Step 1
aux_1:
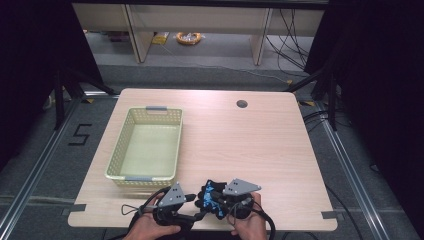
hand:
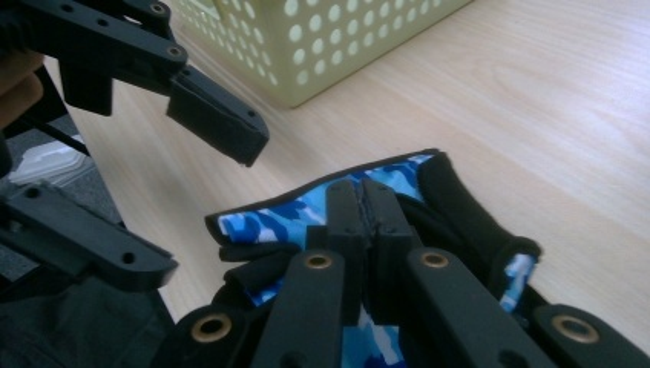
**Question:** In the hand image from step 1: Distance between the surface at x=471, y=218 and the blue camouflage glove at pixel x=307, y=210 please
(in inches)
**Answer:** 2.2in

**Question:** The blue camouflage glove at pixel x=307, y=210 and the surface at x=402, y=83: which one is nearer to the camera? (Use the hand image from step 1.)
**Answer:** The blue camouflage glove at pixel x=307, y=210

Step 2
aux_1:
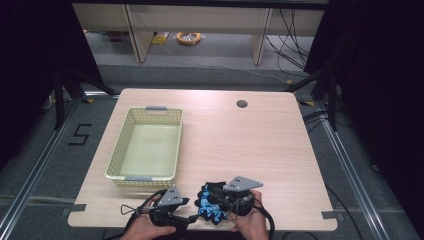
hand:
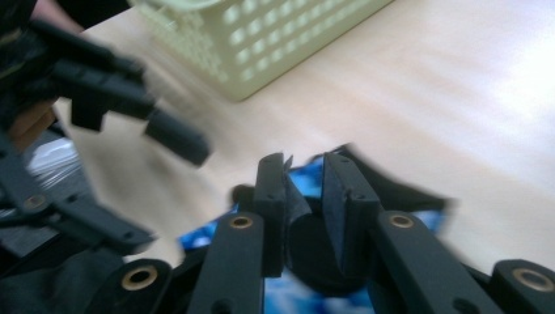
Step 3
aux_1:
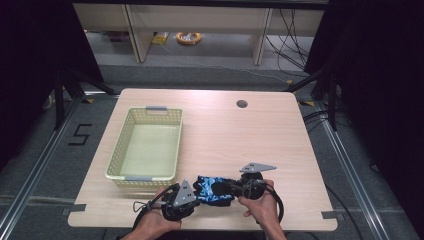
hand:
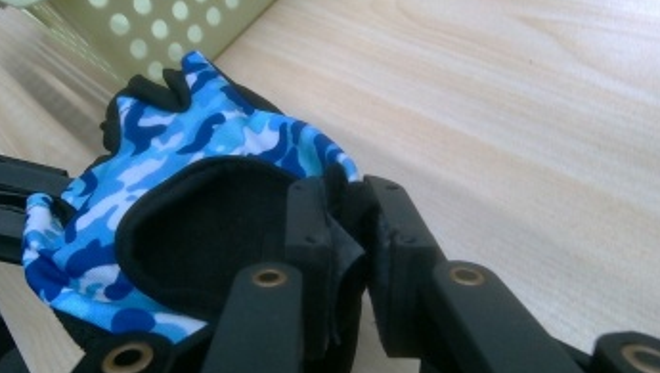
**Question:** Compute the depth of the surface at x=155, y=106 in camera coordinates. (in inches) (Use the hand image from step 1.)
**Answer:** 10.1in

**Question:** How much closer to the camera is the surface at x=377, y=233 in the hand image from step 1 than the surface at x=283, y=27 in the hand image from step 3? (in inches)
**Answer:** 6.5in

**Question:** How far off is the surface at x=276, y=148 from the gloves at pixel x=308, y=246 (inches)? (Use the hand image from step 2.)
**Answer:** 3.5in

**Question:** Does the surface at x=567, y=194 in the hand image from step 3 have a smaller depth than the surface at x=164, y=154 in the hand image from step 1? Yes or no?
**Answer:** Yes

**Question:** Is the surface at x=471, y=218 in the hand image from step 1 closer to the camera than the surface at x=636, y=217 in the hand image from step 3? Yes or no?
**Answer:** Yes

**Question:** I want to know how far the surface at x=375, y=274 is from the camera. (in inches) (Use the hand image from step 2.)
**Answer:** 2.9in

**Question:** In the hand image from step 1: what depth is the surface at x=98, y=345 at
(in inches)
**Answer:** 9.3in

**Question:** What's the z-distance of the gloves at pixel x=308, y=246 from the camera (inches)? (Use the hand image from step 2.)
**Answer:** 4.8in

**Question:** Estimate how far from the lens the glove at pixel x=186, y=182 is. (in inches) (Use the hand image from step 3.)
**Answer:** 3.6in

